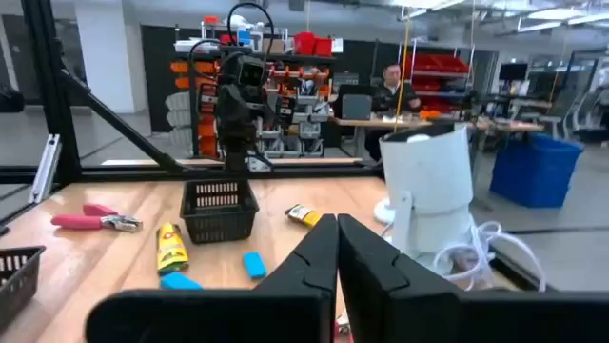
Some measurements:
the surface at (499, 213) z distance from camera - 2.2 meters
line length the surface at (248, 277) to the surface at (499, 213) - 2.3 meters
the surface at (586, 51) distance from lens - 3.4 meters
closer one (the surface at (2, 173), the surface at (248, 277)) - the surface at (248, 277)
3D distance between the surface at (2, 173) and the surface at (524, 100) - 3.8 meters
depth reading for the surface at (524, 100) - 3.1 meters
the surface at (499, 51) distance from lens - 3.5 meters
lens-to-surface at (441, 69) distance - 3.2 meters
